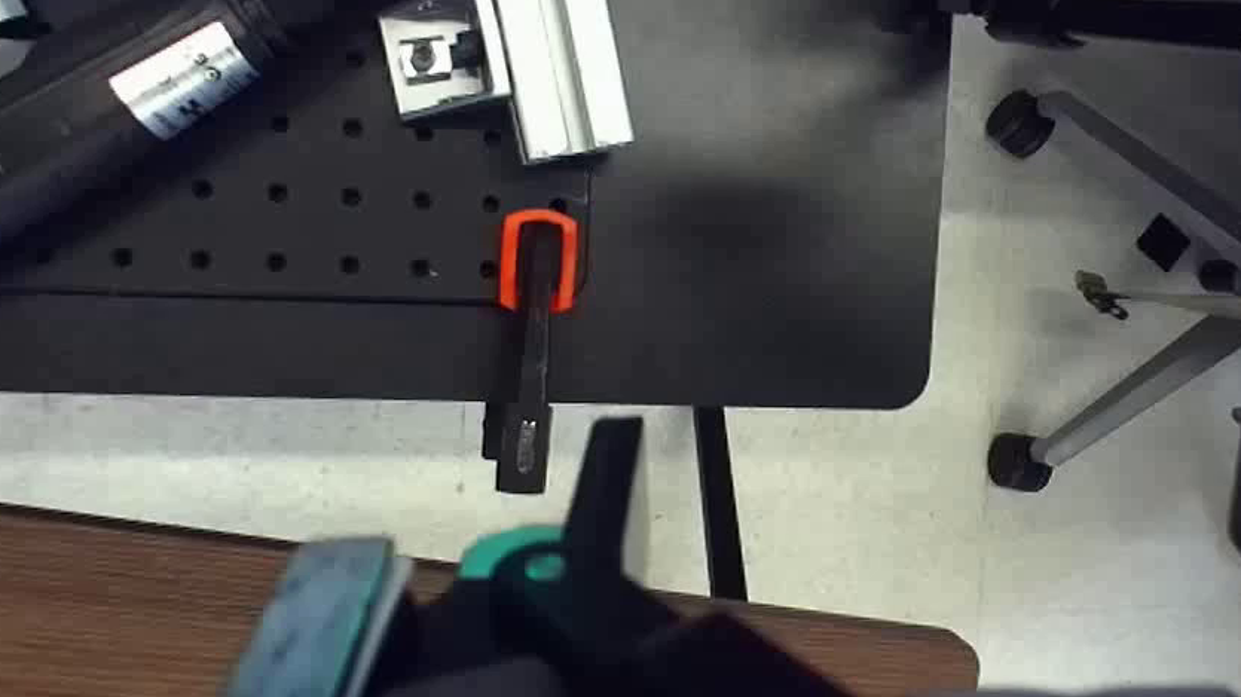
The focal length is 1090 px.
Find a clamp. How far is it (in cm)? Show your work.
Position in the image: (541, 232)
Edge pixels: (517, 492), (543, 210)
Span in the image = sqrt((543 - 517)**2 + (492 - 210)**2) = 283 px
True span ~ 10.7 cm
Depth = focal length * true span / span in the image = 1090 * 10.7 / 283 = 41.2 cm
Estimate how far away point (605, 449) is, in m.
0.142
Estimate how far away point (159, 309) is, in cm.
39.1
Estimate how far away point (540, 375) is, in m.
0.398
